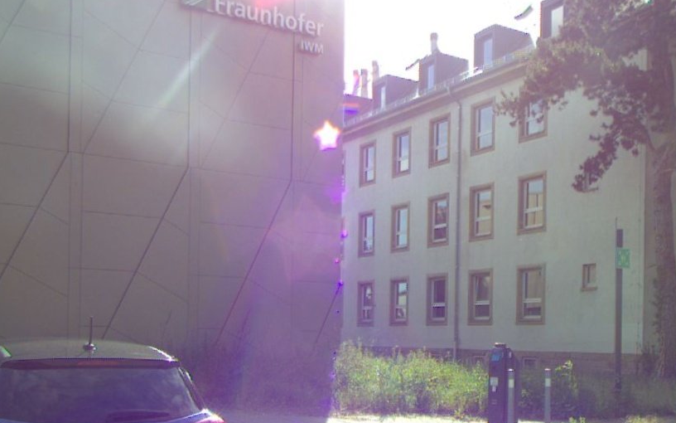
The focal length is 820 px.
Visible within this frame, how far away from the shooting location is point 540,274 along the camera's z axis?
1226 inches

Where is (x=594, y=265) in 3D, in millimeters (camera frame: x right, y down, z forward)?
(9116, 1881, 29042)

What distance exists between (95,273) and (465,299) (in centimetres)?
2012

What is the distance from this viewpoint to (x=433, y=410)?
45.9ft

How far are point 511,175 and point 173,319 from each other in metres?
18.3

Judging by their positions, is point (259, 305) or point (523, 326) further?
point (523, 326)

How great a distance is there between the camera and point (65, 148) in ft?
59.1

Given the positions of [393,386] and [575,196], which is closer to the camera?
[393,386]

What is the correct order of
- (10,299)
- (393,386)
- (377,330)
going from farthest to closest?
(377,330) > (10,299) > (393,386)

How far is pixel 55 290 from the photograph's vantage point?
17.5 metres

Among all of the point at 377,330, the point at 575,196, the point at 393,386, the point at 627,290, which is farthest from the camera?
the point at 377,330

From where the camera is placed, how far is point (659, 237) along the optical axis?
23.7 meters

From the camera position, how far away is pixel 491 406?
10949 millimetres

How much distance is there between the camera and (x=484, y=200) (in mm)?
36566

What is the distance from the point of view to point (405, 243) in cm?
3889

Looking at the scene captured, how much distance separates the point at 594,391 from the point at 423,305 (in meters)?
22.1

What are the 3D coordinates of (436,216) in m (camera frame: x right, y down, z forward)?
(5.06, 0.25, 42.38)

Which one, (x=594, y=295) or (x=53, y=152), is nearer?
(x=53, y=152)

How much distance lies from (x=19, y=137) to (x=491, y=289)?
21.0 metres

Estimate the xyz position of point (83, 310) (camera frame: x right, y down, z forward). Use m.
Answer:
(-5.61, 2.10, 17.83)

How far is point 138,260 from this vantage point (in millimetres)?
18559

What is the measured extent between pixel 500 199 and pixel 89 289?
19908mm

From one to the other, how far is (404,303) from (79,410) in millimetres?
34527
